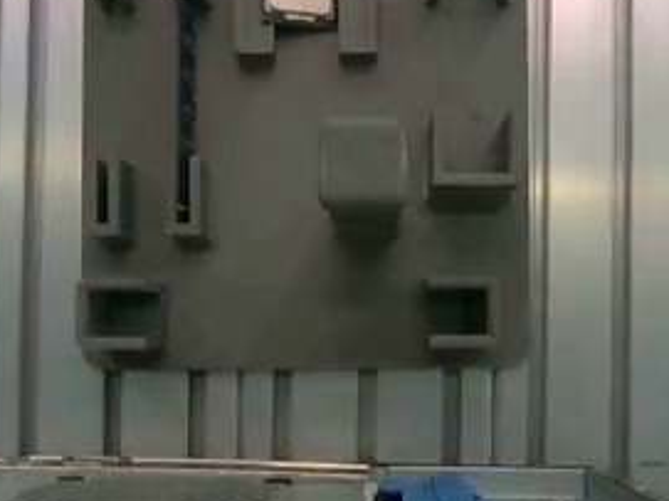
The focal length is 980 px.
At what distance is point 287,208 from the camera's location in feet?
1.51

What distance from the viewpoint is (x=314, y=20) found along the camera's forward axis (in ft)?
1.52

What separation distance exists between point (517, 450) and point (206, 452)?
0.479ft

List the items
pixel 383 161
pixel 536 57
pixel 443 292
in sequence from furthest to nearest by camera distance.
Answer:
pixel 536 57, pixel 443 292, pixel 383 161

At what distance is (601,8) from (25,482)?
0.33 meters

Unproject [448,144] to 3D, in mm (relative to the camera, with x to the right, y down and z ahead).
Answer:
(53, -48, 457)

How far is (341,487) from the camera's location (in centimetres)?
36.8

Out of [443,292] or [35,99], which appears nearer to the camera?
[443,292]

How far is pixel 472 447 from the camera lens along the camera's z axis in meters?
0.45

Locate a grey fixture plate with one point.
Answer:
(312, 134)

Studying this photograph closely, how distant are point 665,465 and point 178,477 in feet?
0.74

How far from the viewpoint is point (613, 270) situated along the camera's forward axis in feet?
1.52

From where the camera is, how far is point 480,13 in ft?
1.53

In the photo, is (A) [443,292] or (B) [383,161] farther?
(A) [443,292]

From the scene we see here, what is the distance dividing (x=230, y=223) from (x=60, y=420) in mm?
123

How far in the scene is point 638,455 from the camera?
1.471ft

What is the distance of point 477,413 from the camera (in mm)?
454

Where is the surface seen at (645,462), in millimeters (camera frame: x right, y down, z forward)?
(147, 100, 448)
